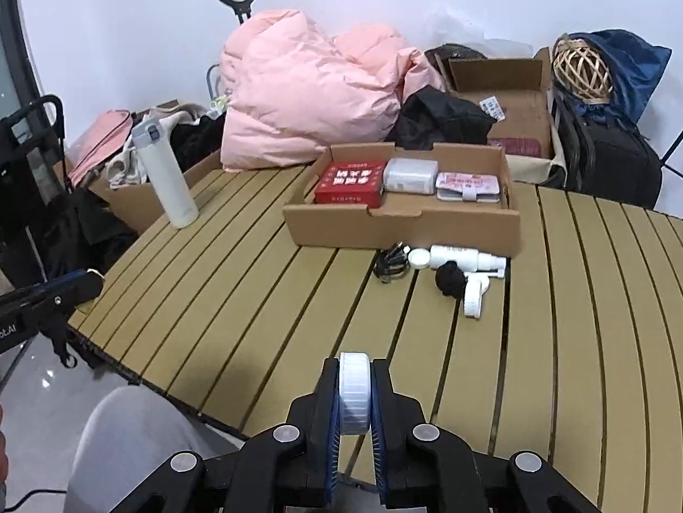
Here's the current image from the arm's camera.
Planning a pinch grasp: is the white packet narrower than the 200 mm finger gap? Yes or no? -> yes
Estimate depth: the pink-patterned case. No need to be exact. -> Close to 486 mm.
Which of the red box and the shallow cardboard tray is at the front, depth-wise? -> The shallow cardboard tray is closest.
Estimate the distance from the camera to the white ribbed cap. No need to be exact. -> Estimated at 102 mm.
What's the camera depth reading for the white bottle? No need to be exact. -> About 380 mm from the camera.
